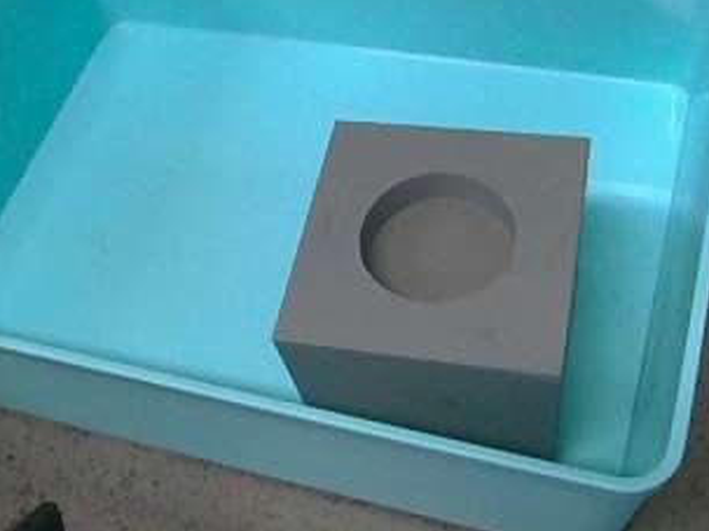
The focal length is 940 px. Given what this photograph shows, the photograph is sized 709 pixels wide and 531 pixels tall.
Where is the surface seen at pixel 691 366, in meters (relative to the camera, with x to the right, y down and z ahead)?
(0.089, 0.027, 0.244)

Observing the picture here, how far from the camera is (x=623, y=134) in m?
0.413

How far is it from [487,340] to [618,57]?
0.653ft

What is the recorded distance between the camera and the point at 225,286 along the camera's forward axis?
0.400 metres

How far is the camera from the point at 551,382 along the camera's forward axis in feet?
0.889

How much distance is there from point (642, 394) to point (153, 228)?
0.224m

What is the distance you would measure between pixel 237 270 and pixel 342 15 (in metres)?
0.138

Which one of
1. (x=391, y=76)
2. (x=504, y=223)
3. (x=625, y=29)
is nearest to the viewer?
(x=504, y=223)

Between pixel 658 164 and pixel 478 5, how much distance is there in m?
0.106

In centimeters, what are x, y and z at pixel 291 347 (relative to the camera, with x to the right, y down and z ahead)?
(-2.0, 2.6, 29.3)

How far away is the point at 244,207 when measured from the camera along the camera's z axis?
0.422 metres

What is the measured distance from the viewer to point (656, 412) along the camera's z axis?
27.8 centimetres

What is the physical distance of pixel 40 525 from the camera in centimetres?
9.1

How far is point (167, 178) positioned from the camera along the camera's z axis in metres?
0.439

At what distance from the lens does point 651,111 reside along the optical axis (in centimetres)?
41.8

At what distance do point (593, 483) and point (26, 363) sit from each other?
0.583ft

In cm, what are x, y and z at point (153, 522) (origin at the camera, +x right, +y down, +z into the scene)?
(-7.7, 9.8, 35.0)

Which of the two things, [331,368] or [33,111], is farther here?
[33,111]

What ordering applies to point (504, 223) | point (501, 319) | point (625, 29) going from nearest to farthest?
point (501, 319), point (504, 223), point (625, 29)

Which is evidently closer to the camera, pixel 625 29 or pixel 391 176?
pixel 391 176

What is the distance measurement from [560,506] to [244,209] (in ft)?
0.703

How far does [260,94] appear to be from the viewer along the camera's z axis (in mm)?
459

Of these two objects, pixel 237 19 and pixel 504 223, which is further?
pixel 237 19
